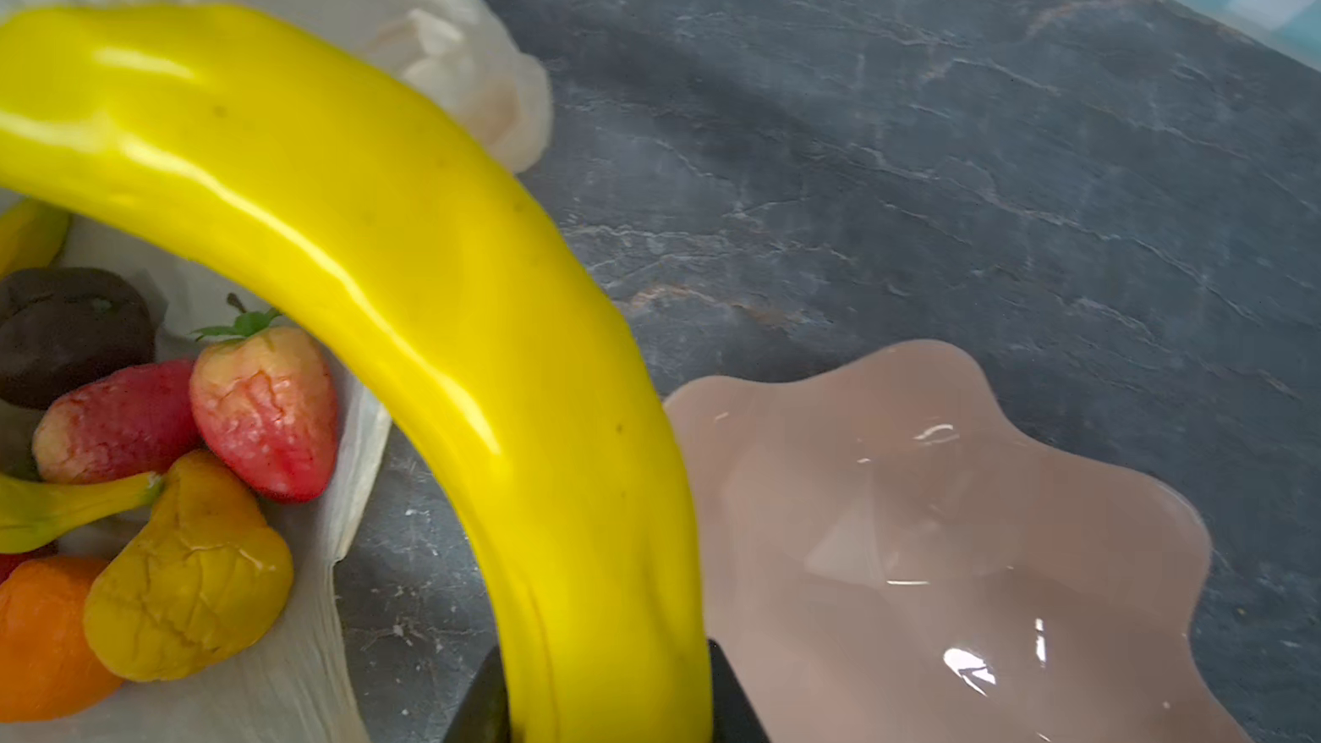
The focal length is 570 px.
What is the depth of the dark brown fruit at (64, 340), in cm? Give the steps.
True size ≈ 5.3 cm
Edges: (33, 269), (83, 384)
Size in the image = √((83 − 33)² + (384 − 269)²) = 125 px
Depth = focal length × true size / size in the image = 570 × 5.3 / 125 = 24.2 cm
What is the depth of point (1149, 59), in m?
0.329
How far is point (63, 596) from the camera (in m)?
0.227
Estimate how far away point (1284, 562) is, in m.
0.265
